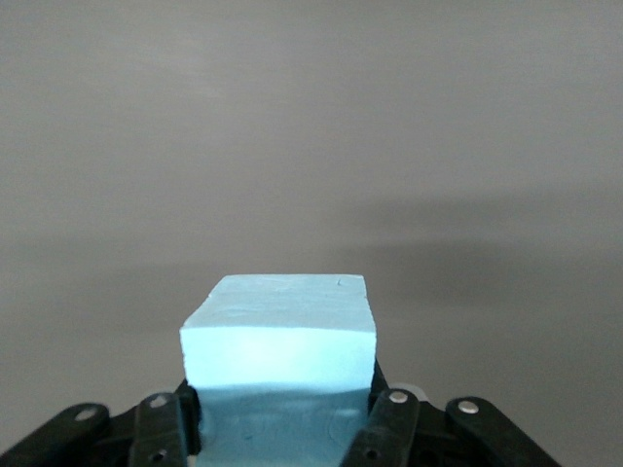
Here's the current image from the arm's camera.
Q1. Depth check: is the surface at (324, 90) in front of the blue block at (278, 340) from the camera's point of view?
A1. No.

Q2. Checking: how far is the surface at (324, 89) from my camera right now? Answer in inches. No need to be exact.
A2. The surface at (324, 89) sits 14 inches from the camera.

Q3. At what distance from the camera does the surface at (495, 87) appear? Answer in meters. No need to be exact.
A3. The camera sees the surface at (495, 87) at a depth of 0.34 meters.

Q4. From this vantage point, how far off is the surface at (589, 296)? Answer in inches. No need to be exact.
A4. The surface at (589, 296) sits 15 inches from the camera.

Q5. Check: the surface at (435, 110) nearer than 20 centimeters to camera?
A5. No.

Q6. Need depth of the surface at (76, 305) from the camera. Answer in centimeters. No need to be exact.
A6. The surface at (76, 305) lies at roughly 41 centimeters from the camera.

